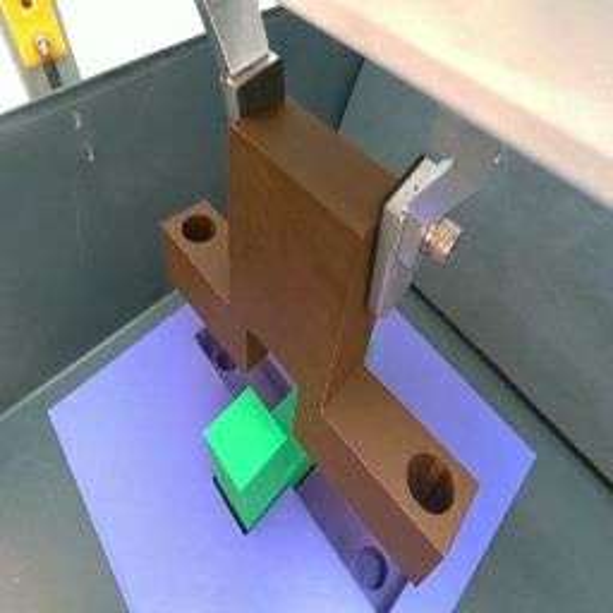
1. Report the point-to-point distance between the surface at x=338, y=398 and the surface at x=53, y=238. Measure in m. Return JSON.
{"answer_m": 0.245}
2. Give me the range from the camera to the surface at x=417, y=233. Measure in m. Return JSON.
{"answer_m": 0.101}
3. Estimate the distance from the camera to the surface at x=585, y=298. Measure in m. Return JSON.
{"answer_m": 0.298}
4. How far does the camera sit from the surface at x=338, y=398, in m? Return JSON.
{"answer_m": 0.159}
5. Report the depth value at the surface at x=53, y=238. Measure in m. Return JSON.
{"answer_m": 0.279}
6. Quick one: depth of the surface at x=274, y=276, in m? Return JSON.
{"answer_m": 0.142}
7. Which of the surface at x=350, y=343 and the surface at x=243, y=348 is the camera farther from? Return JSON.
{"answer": "surface at x=243, y=348"}
